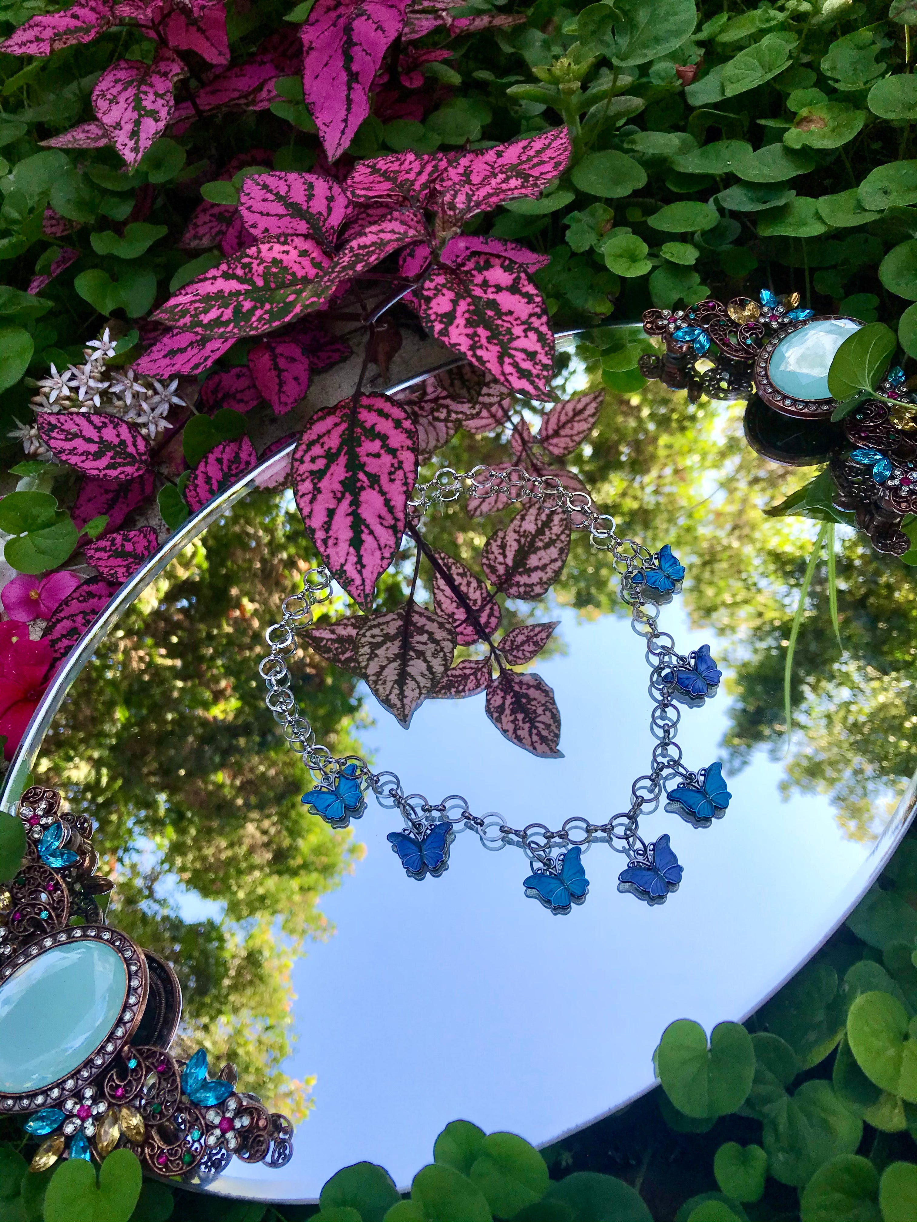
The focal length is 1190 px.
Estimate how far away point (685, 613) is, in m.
0.41
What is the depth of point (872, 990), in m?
0.32
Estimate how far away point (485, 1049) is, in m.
0.33
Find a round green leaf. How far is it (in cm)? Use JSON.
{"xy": [706, 1067], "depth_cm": 31.7}
